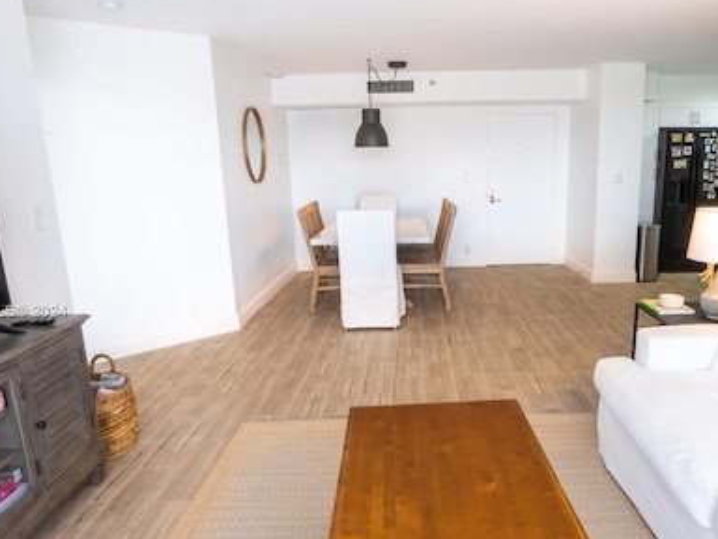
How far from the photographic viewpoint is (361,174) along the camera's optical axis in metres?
7.32

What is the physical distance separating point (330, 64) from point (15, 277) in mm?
3919

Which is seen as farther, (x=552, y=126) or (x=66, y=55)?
(x=552, y=126)

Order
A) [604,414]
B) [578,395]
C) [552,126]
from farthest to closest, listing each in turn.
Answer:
1. [552,126]
2. [578,395]
3. [604,414]

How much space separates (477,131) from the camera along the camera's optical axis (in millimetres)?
7127

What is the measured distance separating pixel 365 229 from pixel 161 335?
179cm

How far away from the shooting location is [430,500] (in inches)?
63.0

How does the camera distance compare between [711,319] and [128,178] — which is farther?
[128,178]

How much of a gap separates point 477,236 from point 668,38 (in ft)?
10.7

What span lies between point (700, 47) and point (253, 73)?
13.4 ft

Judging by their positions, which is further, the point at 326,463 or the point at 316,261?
the point at 316,261

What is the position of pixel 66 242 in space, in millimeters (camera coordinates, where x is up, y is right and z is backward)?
(169, -1990, -4274)

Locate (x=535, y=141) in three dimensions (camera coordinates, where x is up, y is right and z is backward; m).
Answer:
(1.58, 2.22, -7.10)

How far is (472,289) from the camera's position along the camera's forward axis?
6.14 metres

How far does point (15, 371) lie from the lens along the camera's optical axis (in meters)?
2.18

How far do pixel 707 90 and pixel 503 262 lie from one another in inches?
125

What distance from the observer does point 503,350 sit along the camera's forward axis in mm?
4129

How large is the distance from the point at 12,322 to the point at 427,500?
6.14 ft

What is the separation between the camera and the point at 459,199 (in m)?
7.27

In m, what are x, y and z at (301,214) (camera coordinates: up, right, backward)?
(0.50, -0.51, -5.56)

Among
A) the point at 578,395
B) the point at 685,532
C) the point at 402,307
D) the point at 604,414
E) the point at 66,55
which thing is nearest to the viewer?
the point at 685,532

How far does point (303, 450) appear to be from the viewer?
2.85 meters

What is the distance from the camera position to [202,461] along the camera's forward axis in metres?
2.84
